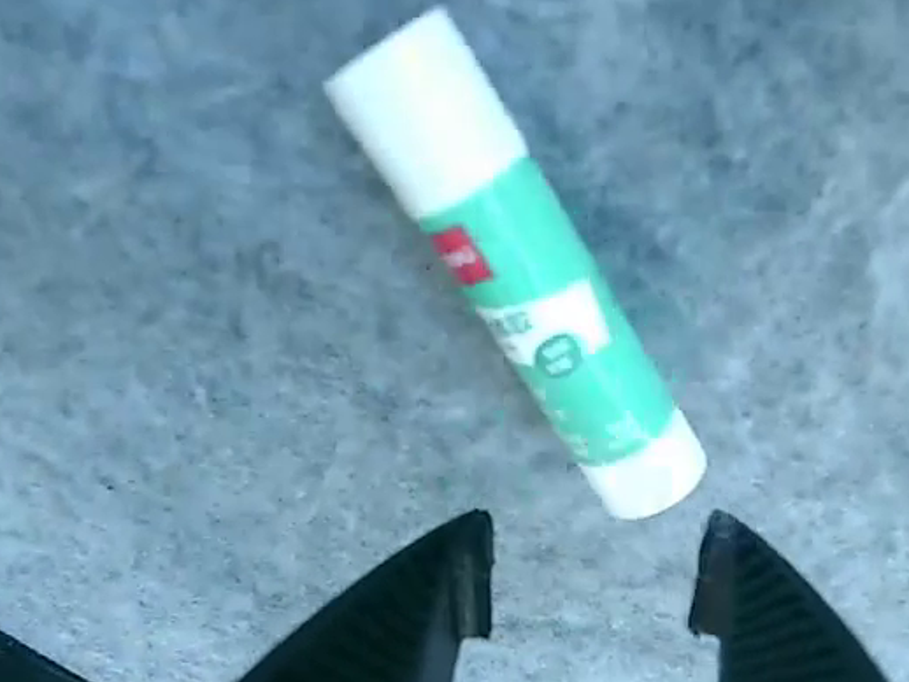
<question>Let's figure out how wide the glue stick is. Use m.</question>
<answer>0.019 meters.</answer>
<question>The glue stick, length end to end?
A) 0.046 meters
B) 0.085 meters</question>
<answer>B)</answer>
